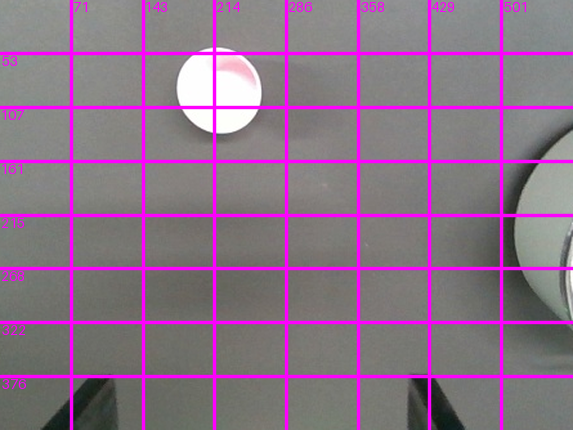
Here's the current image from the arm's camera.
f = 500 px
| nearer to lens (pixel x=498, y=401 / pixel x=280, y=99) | pixel x=280, y=99 |
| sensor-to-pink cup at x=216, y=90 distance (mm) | 518 |
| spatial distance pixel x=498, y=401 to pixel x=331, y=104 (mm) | 428 |
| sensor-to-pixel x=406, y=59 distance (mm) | 514 |
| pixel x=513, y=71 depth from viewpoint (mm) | 510 |
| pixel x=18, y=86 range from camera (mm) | 550 |
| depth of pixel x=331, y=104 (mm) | 533 |
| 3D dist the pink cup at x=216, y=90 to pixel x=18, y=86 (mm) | 228 |
